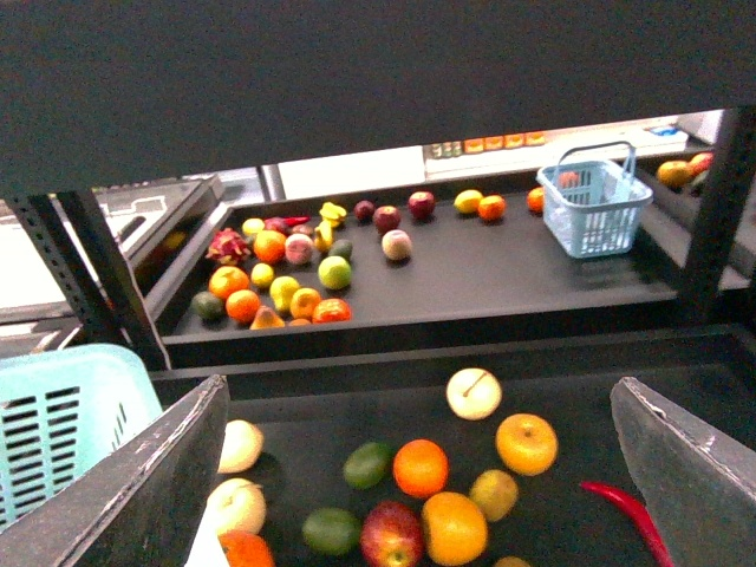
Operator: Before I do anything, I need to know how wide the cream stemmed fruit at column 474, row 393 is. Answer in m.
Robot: Just about 0.096 m.
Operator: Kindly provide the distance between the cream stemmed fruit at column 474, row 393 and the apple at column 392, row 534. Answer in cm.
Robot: 28.9 cm or so.
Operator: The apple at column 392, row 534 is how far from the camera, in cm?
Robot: The depth is 60.3 cm.
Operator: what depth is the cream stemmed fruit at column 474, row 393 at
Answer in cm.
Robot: 81.2 cm.
